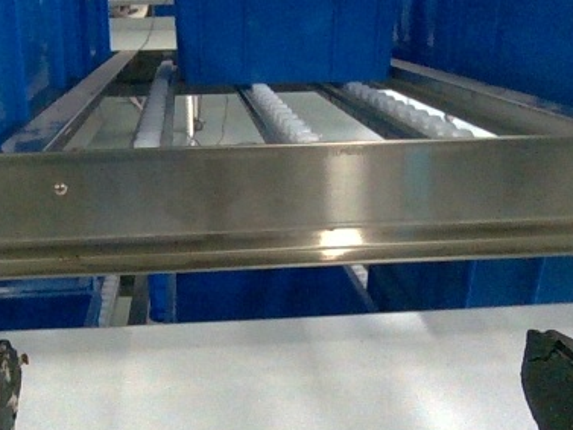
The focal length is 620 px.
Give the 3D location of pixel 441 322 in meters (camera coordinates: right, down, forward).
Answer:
(0.137, 0.098, 0.568)

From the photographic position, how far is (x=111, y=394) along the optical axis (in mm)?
466

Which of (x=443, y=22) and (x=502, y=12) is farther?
(x=443, y=22)

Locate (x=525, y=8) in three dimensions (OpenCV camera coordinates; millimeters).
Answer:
(276, -242, 753)

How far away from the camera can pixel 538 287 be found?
35.38 inches

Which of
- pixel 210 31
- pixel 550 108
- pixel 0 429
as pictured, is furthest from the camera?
pixel 210 31

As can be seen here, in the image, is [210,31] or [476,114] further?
[210,31]

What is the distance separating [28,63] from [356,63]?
526 mm

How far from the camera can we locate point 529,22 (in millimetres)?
743

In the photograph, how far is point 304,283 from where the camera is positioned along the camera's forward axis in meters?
1.179

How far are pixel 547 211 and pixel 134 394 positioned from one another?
0.357 meters

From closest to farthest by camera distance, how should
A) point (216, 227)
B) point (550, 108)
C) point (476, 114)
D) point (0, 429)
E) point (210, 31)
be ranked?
point (0, 429) < point (216, 227) < point (550, 108) < point (476, 114) < point (210, 31)

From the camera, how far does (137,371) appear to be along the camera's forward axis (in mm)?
490

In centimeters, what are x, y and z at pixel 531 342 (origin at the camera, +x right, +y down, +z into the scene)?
(4.1, 2.2, 10.7)

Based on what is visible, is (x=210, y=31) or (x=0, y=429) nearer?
(x=0, y=429)

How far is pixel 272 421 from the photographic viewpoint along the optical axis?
454mm

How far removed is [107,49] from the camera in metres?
1.130

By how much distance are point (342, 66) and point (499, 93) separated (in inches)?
11.15

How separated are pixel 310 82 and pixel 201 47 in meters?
0.174

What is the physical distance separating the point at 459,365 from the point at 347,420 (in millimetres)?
117

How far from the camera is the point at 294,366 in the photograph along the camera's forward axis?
507 millimetres

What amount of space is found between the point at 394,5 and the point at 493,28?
156mm

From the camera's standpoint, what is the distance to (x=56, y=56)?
697 mm
